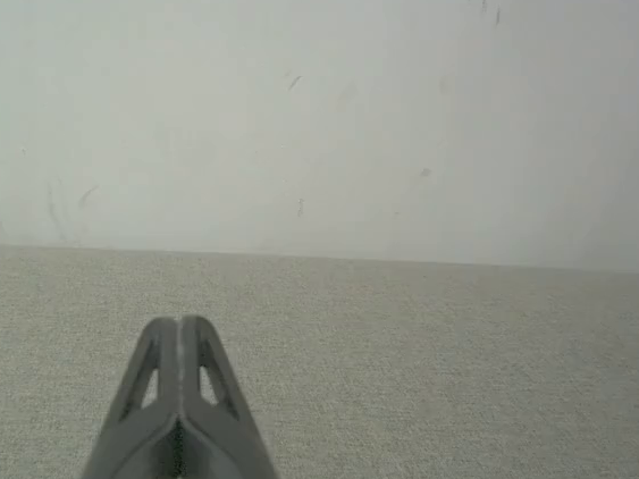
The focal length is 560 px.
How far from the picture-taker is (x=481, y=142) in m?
0.63

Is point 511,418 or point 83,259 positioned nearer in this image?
point 511,418

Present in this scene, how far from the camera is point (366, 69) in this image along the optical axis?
22.51 inches

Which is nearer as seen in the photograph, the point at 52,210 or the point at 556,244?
the point at 52,210

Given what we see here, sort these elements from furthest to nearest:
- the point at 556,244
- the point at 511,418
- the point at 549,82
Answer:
the point at 556,244
the point at 549,82
the point at 511,418

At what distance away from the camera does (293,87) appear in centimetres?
56.3

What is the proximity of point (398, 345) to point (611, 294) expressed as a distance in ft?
0.76

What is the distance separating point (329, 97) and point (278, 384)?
34.7 cm

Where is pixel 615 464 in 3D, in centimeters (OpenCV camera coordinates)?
(14.7, 11.4, 30.1)

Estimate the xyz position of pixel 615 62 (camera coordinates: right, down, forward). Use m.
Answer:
(0.285, -0.171, 0.626)

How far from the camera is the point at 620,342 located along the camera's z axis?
42.2 centimetres

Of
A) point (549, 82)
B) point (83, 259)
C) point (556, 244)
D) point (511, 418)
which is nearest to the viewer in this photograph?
point (511, 418)

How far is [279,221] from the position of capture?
623 millimetres

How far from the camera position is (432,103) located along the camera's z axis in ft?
1.98

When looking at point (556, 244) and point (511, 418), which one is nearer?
point (511, 418)

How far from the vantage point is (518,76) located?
1.997ft

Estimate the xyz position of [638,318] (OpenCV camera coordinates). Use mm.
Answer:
(237, 61, 469)

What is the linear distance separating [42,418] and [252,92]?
0.39 m

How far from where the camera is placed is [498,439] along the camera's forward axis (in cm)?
30.0

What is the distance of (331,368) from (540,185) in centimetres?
43.1

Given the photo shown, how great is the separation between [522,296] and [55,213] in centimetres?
45.3

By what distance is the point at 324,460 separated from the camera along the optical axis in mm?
262

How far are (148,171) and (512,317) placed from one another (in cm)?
36.3
